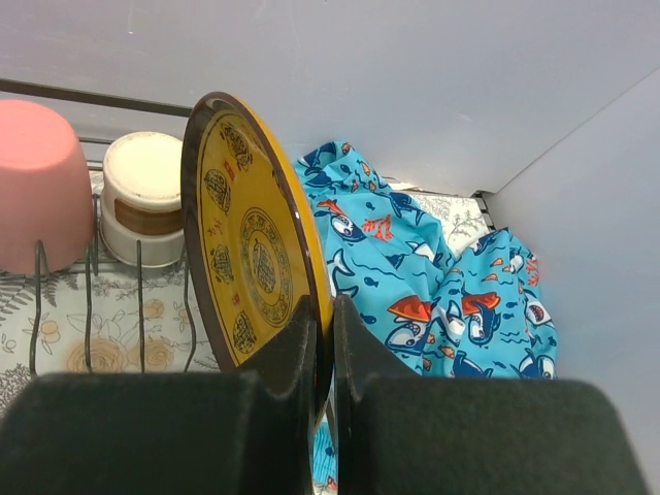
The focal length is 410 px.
Input: Calculate the distance from the spot at (244, 333) to the spot at (224, 226). Measure in centimetres.
Output: 5.6 centimetres
Input: What's the range from the camera to the spot at (340, 314) in centimetres?
Output: 11.9 centimetres
Input: depth of the spot at (224, 226)
Measure in centimetres.
Output: 20.6 centimetres
Input: Quick one: how much further out is the spot at (457, 250) than the spot at (96, 28) in centimetres?
Output: 24.9 centimetres
Input: How far is the spot at (553, 236) from me, looking through this camera in centimetres?
Output: 56.9 centimetres
Input: Which is the far one, the spot at (244, 333) or the spot at (273, 98)?
Output: the spot at (273, 98)
Input: Measure how far the spot at (340, 314) and the spot at (553, 236) are from each other. Measure in centimetres.
Output: 54.9 centimetres
